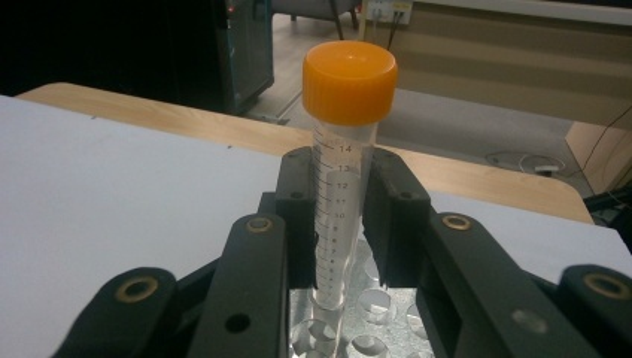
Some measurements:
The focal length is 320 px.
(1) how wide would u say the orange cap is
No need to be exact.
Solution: 2 cm
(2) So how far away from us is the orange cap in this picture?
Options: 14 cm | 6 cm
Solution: 6 cm
